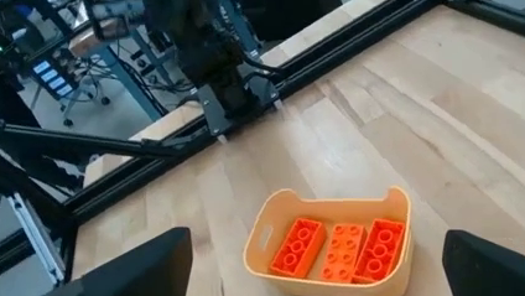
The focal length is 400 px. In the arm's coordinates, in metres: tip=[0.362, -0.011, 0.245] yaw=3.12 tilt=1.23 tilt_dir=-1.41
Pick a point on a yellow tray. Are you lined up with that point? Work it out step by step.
Yellow tray: at (321, 291)
Going straight down, the gripper lands: below the picture
Error right in the picture: about -0.079 m
Error up in the picture: about 0.124 m
Picture right, in the arm's axes = (cos(yaw), sin(yaw)) = (cos(3.12), sin(3.12)) = (-1.000, 0.022)
Picture up, in the arm's axes = (-sin(yaw), cos(yaw)) = (-0.022, -1.000)
Move = error right * picture right + error up * picture up = -0.079 * (-1.000, 0.022) + 0.124 * (-0.022, -1.000) = (0.076, -0.126) m
Goal = tip + move = (0.362, -0.011) + (0.076, -0.126) = (0.438, -0.137) m
Distance to move = sqrt(0.076^2 + (-0.126)^2) = 0.147 m
Lined up (within 0.02 m)? 0.147 >= 0.02, so no
